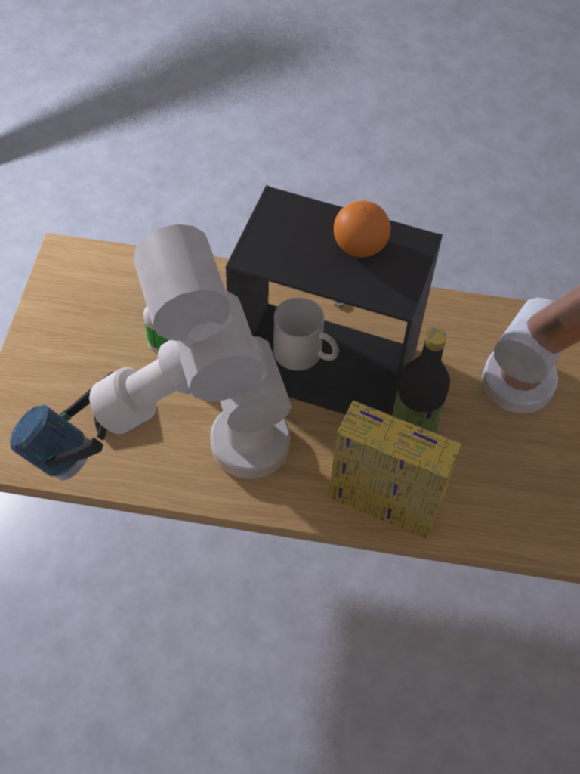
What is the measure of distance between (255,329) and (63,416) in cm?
42.4

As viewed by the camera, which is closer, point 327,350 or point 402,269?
point 402,269

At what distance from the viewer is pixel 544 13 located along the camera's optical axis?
11.042ft

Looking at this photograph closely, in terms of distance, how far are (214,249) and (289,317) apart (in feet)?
3.560

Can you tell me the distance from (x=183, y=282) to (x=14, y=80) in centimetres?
221.6

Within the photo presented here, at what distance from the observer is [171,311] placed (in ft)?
4.010

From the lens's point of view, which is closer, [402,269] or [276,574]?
[402,269]

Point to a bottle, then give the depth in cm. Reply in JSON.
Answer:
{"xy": [424, 385], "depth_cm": 149.9}

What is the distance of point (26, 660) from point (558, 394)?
1253 millimetres

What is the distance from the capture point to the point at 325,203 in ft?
5.106

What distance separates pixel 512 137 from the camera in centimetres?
304.7

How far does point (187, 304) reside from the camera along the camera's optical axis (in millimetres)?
1221

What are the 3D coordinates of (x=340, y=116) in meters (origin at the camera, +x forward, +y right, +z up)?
(3.079, 0.156, 0.831)

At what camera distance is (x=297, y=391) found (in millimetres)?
1729

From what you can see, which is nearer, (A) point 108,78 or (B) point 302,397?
(B) point 302,397

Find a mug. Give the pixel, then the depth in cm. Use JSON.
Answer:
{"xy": [300, 323], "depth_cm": 177.4}

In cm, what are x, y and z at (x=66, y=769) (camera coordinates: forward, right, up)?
(204.3, -45.6, -77.8)

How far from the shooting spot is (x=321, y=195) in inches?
114.24

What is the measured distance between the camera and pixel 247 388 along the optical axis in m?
1.329
